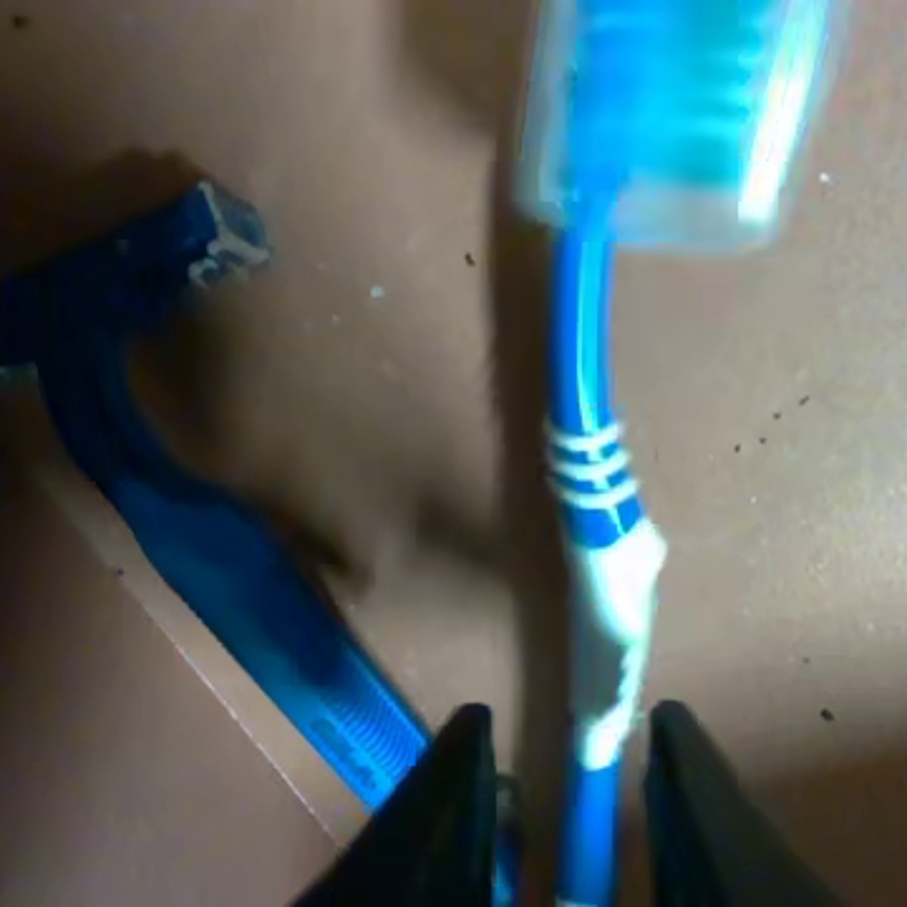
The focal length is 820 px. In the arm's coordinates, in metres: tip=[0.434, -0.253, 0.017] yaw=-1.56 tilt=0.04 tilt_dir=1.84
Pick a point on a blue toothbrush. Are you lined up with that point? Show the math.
Blue toothbrush: pixel (673, 89)
Spot straight below the gripper: (577, 668)
Offset right in the image: about 0.008 m
Offset up in the image: about 0.070 m
Image right, in the arm's axes = (cos(yaw), sin(yaw)) = (cos(-1.56), sin(-1.56)) = (0.011, -1.000)
Image up, in the arm's axes = (-sin(yaw), cos(yaw)) = (1.000, 0.011)
Move = offset right * image right + offset up * image up = 0.008 * (0.011, -1.000) + 0.070 * (1.000, 0.011) = (0.070, -0.007) m
New position = tip + move = (0.434, -0.253) + (0.070, -0.007) = (0.504, -0.260) m
Length of the move = sqrt(0.070^2 + (-0.007)^2) = 0.070 m
Lined up (within 0.02 m)? 0.070 >= 0.02, so no
